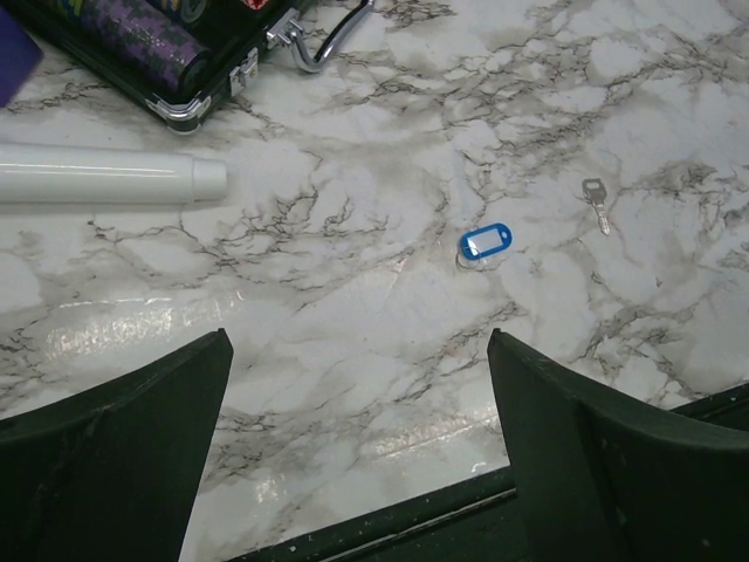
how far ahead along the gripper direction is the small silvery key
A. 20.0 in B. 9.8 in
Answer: B. 9.8 in
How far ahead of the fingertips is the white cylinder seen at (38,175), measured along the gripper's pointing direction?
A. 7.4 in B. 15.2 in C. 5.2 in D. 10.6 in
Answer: C. 5.2 in
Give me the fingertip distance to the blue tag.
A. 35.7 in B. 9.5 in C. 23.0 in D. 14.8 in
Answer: B. 9.5 in
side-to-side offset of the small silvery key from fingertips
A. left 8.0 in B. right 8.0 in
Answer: B. right 8.0 in
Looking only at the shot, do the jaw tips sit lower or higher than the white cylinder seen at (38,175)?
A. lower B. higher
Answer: A. lower
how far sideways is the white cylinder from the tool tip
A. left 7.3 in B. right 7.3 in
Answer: A. left 7.3 in
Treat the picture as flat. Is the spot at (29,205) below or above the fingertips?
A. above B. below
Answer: A. above
